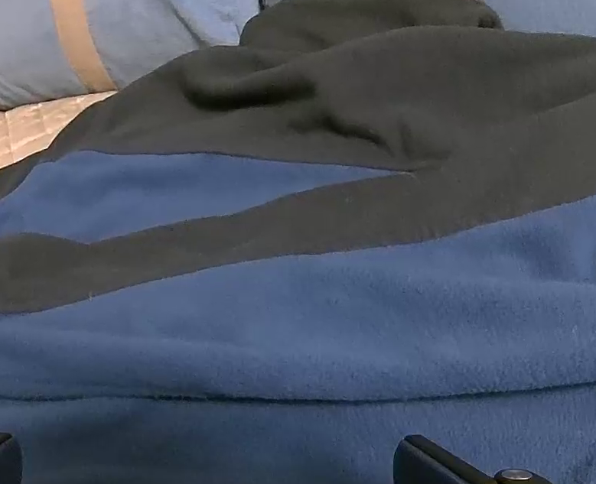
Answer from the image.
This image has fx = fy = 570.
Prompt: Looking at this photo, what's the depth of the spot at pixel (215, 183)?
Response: 35.7 centimetres.

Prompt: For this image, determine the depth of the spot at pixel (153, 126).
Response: 43.1 centimetres.

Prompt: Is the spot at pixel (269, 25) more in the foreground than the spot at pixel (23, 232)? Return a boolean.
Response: False

